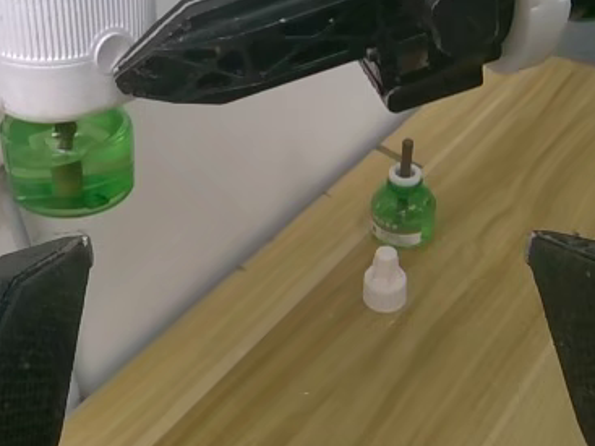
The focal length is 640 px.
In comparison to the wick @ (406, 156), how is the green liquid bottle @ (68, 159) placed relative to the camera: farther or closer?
closer

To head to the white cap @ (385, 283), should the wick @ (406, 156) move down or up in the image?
down

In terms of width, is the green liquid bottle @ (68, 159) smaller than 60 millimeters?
Yes

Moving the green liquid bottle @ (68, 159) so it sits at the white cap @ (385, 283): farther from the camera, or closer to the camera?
farther

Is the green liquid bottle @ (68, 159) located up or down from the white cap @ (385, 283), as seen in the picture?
up

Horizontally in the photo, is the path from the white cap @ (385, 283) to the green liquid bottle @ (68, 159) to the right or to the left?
left

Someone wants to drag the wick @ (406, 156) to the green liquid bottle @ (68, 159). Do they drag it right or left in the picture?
left

